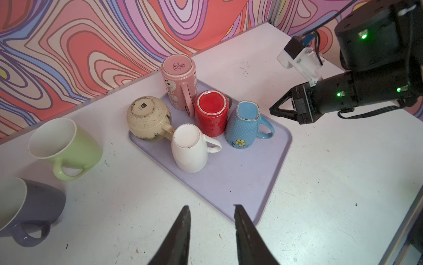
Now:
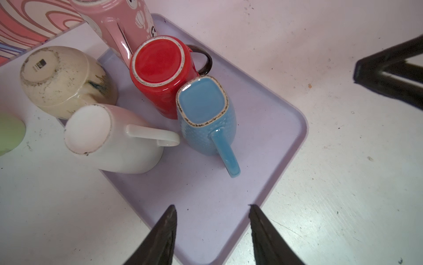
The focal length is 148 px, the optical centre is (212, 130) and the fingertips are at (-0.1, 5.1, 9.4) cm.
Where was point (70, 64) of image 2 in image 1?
[159, 105]
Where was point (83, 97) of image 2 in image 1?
[164, 124]
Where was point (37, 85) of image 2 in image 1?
[143, 117]
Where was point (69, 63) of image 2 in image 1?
[159, 105]
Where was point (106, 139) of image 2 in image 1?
[198, 140]
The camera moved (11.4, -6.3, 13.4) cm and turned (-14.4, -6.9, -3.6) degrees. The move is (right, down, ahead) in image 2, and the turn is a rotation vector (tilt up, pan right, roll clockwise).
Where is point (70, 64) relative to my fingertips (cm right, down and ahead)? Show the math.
Match in image 1: (159, 105)
Lens distortion: small
With the camera's turn undone = (159, 105) rotated by (14.4, 6.9, 3.6) degrees = (178, 63)
Shift in x = 178 - 70 = 108 px
Pixels from centre = 178 - 212 = -34 px
Depth = (focal length * move right - pixels from centre * move ahead) / shift = (148 * 11.4 - (-34) * 13.4) / 108 = (1687.2 - (-455.6)) / 108 = 2142.8 / 108 = 19.8 cm
Right of the camera: about -19.1 cm
Down from the camera: about -8.2 cm
From the fingertips = (right, down, depth) - fingertips = (-19.1, -8.2, 19.8) - (-0.1, 5.1, 9.4) = (-19.0, -13.3, 10.4) cm
If I closed now, would that point be between the fingertips? no
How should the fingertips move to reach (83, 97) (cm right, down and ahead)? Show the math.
Match in image 1: (164, 124)
Lens distortion: small
With the camera's turn undone = (164, 124) rotated by (14.4, 6.9, 3.6) degrees = (183, 84)
Shift in x = 183 - 83 = 100 px
Pixels from centre = 183 - 212 = -29 px
Depth = (focal length * move right - pixels from centre * move ahead) / shift = (148 * 11.4 - (-29) * 13.4) / 100 = (1687.2 - (-388.6)) / 100 = 2075.8 / 100 = 20.8 cm
Right of the camera: about -18.3 cm
Down from the camera: about -4.2 cm
From the fingertips = (right, down, depth) - fingertips = (-18.3, -4.2, 20.8) - (-0.1, 5.1, 9.4) = (-18.2, -9.3, 11.4) cm
If I closed now, would that point be between the fingertips? no
